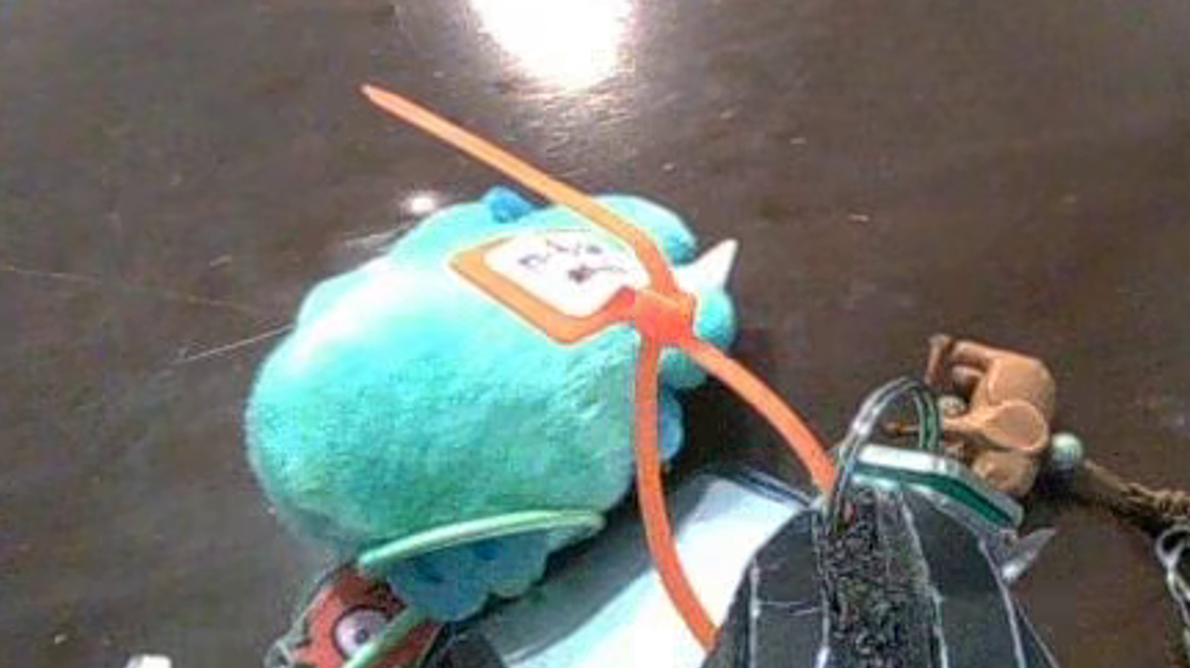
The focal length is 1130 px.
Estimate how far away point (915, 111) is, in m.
0.27
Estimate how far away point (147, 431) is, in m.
0.23
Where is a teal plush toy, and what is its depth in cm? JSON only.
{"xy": [432, 443], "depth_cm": 17.8}
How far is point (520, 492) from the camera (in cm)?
18.6
